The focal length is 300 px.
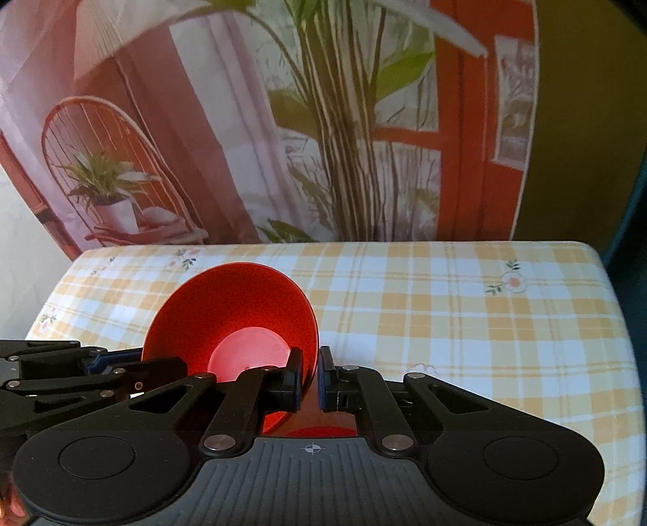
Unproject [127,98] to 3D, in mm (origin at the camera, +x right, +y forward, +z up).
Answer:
(-259, 315, 263)

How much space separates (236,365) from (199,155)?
32.1 cm

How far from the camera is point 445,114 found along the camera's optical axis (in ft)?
0.813

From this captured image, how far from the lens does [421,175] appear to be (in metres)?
0.310

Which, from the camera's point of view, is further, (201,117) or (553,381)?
(201,117)

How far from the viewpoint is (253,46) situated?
9.60 inches

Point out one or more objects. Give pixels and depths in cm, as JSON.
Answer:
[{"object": "table", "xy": [445, 308], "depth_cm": 26.5}]

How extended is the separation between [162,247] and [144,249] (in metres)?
0.045

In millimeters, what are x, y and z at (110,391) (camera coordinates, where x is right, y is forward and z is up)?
(-108, 131, -59)

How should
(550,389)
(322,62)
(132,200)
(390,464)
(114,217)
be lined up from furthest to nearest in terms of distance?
(114,217) → (132,200) → (322,62) → (550,389) → (390,464)

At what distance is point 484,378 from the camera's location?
209 millimetres

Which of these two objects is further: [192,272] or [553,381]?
[192,272]

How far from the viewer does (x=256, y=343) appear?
198mm

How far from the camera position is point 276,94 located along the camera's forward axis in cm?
28.9

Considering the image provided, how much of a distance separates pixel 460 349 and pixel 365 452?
0.216 meters

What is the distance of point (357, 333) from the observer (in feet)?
0.890

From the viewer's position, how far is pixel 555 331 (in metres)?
0.210

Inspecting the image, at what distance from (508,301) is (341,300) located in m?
0.170
